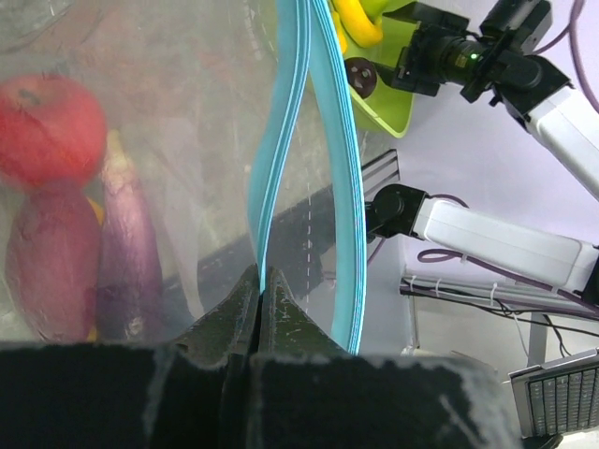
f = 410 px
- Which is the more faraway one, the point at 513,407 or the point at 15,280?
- The point at 513,407.
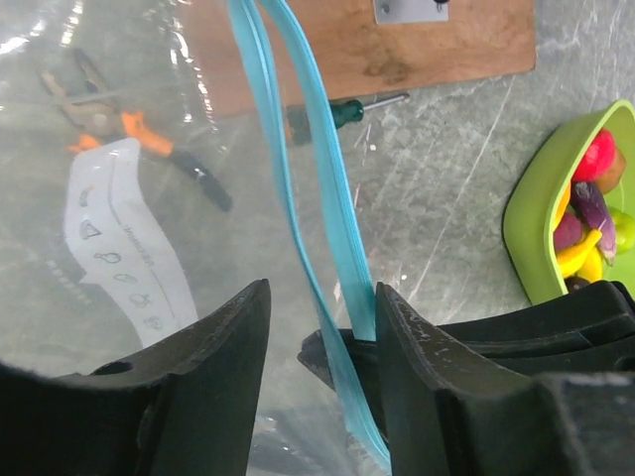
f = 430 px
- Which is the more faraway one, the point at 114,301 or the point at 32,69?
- The point at 114,301.
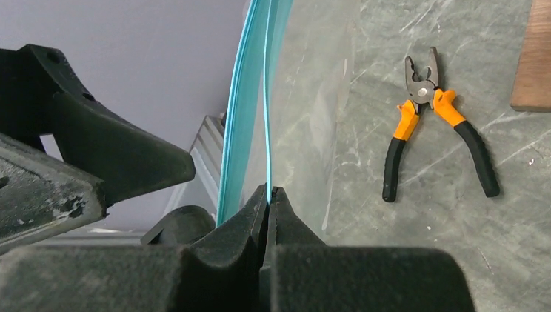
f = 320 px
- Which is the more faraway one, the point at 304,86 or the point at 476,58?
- The point at 304,86.
